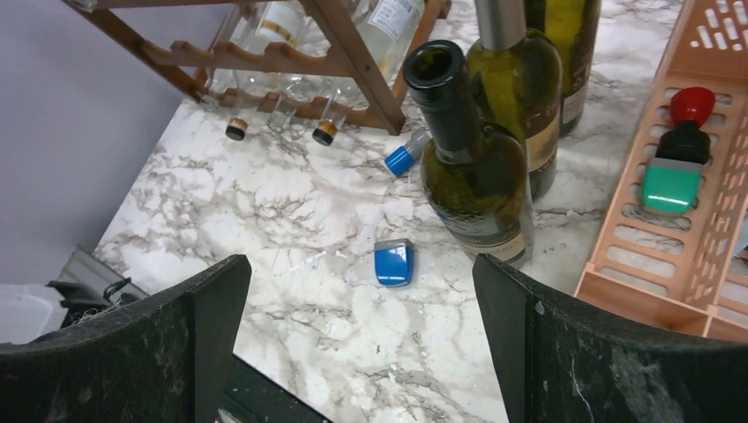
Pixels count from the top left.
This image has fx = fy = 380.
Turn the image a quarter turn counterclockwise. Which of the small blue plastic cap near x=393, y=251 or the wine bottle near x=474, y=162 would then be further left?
the wine bottle
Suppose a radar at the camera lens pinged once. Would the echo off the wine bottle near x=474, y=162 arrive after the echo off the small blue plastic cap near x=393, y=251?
no
